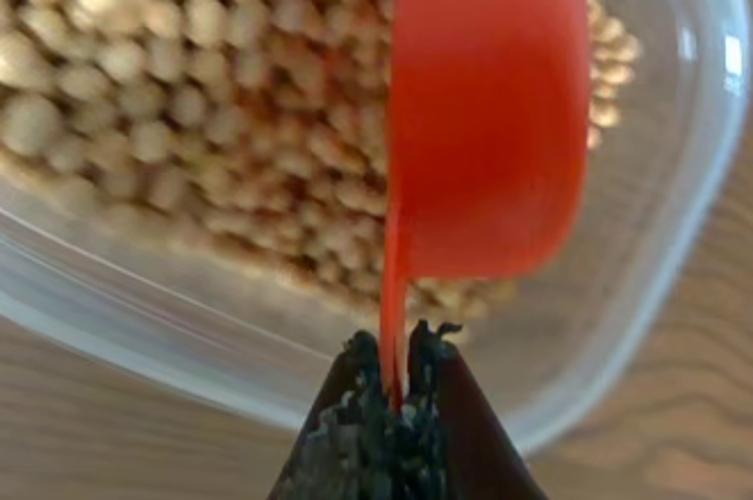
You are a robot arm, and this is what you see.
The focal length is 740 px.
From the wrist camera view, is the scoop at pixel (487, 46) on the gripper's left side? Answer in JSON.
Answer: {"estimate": false}
